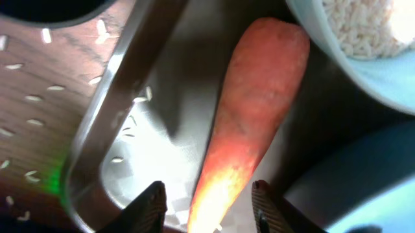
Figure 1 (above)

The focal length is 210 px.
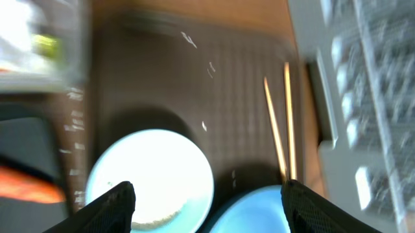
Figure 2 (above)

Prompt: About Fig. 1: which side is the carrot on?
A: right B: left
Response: A

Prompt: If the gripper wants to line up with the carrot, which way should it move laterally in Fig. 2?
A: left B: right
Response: A

